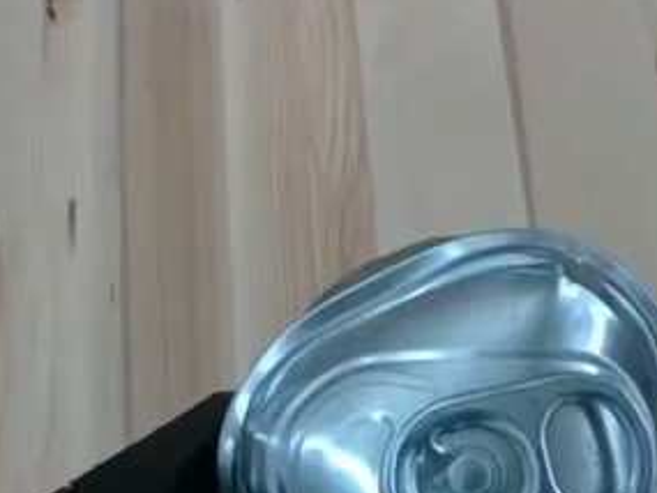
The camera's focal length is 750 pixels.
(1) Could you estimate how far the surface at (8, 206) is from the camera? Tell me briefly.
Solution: 26.0 centimeters, roughly.
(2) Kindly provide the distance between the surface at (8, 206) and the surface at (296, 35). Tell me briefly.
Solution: 11.2 centimeters
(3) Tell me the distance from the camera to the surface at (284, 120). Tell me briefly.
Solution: Approximately 25.2 centimeters.
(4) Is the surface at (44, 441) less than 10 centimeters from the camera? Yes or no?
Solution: No
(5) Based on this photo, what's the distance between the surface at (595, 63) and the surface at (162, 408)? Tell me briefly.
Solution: ~17.4 centimeters
